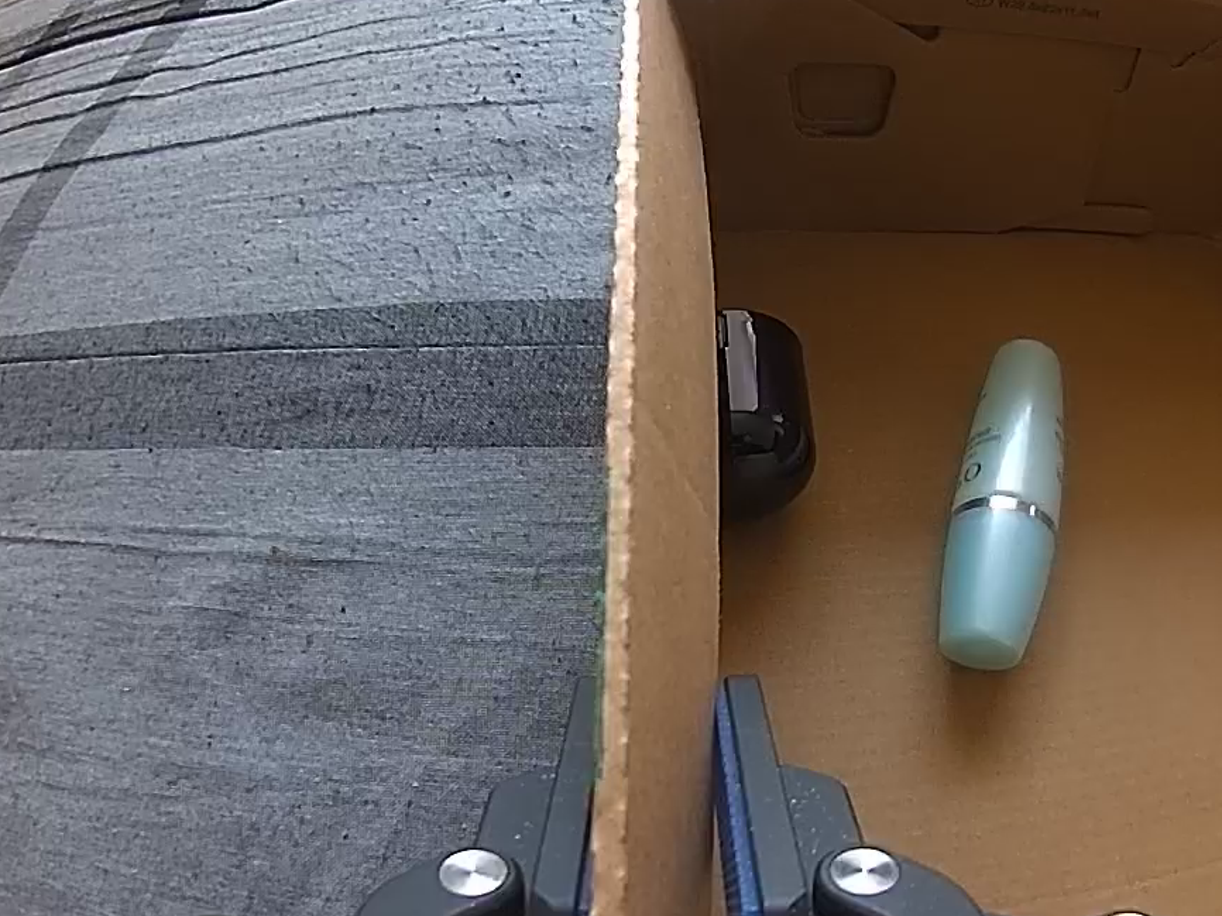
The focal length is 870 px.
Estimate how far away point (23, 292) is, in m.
0.28
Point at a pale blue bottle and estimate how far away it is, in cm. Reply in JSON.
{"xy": [1006, 503], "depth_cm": 18.4}
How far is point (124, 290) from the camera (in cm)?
27.4
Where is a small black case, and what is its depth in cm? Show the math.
Position in the image: (762, 411)
Edges: (764, 314), (768, 513)
Span in the image = √((768 - 764)² + (513 - 314)²) = 199 px
True span ≈ 4.7 cm
Depth = focal length × true span / span in the image = 870 × 4.7 / 199 = 20.5 cm
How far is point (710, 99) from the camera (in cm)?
22.6
